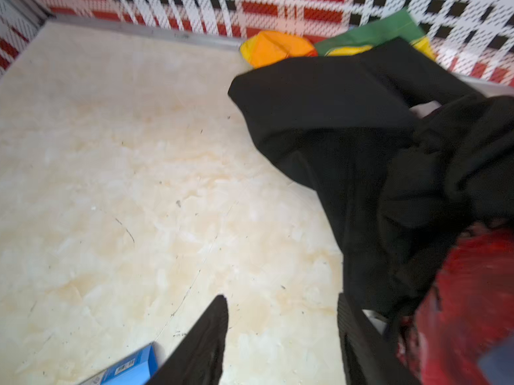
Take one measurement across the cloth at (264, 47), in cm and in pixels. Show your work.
Physical size ≈ 11.5 cm
Opposite edges: (241, 53), (307, 39)
Size in pixels = √((307 - 241)² + (53 - 39)²) = 67 px
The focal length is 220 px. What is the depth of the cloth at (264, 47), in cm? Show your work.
Distance from the camera = focal length · physical size / size in pixels = 220 · 11.5 / 67 = 37.8 cm
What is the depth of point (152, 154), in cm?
34.5
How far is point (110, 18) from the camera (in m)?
0.490
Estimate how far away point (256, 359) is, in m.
0.247
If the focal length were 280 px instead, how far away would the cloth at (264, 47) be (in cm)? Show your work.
Distance from the camera = focal length · physical size / size in pixels = 280 · 11.5 / 67 = 48.1 cm
